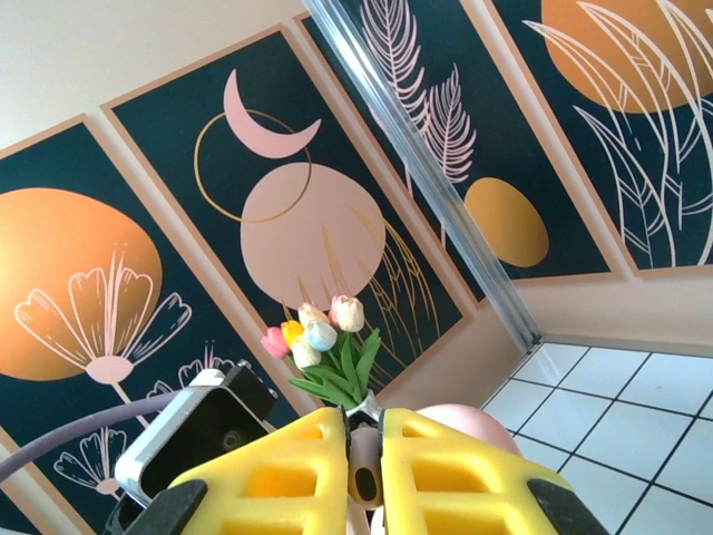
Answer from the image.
Of the two, the surface at (267, 184) and the surface at (632, 361), which is closest to the camera?
Answer: The surface at (632, 361)
Work out how far the surface at (459, 120) is from the camera's viewpoint. Measure in cm.
Answer: About 70.7 centimetres
Please determine how far apart the surface at (206, 84) and the surface at (267, 184) are. Measure in cm.
Answer: About 18.4 centimetres
Compute the depth of the surface at (545, 73) in camera coordinates. Measure in cm.
Answer: About 54.4 centimetres
